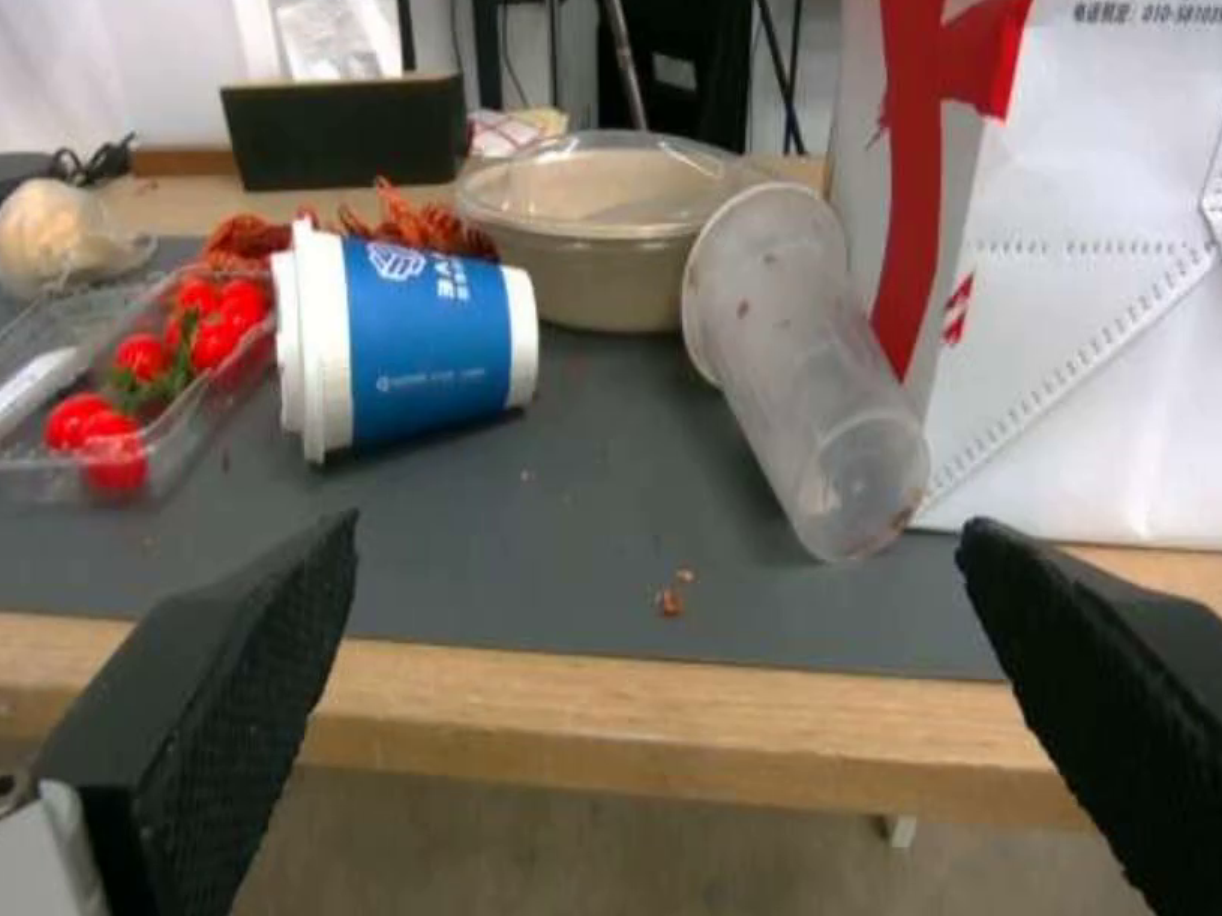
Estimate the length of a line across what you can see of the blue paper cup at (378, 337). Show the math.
Actual span: about 12.5 cm
Opposite edges: (278, 344), (537, 327)
Span in the image = sqrt((537 - 278)^2 + (344 - 327)^2) = 260 px
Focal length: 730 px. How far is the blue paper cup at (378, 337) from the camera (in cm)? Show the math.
Depth = focal length * actual span / span in the image = 730 * 12.5 / 260 = 35.1 cm
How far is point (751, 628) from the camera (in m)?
0.284
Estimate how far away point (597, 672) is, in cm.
27.2
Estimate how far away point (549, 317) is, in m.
0.469
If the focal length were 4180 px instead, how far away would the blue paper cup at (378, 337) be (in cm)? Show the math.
Depth = focal length * actual span / span in the image = 4180 * 12.5 / 260 = 201.0 cm
